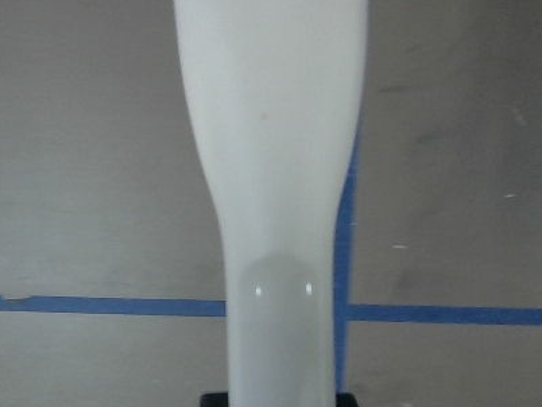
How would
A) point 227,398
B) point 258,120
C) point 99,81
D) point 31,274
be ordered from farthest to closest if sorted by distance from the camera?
point 31,274 → point 99,81 → point 227,398 → point 258,120

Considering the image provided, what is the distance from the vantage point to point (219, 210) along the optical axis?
13.8 cm

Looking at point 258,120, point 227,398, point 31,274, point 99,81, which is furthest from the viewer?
point 31,274

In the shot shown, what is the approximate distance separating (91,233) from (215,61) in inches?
9.13

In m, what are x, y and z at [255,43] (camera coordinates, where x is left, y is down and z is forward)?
(0.003, -0.032, 0.125)

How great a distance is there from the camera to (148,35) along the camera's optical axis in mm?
309

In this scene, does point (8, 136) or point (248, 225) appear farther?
point (8, 136)

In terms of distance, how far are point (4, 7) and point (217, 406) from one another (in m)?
0.25

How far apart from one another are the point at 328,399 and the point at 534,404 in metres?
0.27

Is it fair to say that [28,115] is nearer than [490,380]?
Yes

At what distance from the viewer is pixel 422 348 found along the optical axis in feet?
1.15

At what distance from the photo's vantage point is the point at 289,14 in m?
0.12

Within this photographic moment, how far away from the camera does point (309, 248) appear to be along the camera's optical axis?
13.2 cm

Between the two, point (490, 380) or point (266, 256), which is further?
point (490, 380)

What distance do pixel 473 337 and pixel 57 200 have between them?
9.40 inches

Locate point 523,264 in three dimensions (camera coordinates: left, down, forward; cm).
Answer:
(-13.2, 3.2, 33.7)

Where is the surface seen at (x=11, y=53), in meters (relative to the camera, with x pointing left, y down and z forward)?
(0.133, -0.077, 0.312)

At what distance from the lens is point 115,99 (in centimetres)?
31.8

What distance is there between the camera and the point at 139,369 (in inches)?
14.16

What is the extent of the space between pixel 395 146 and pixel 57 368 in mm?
231

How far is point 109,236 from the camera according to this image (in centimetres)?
33.8

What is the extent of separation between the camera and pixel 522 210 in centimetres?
32.9

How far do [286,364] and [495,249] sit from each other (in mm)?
233
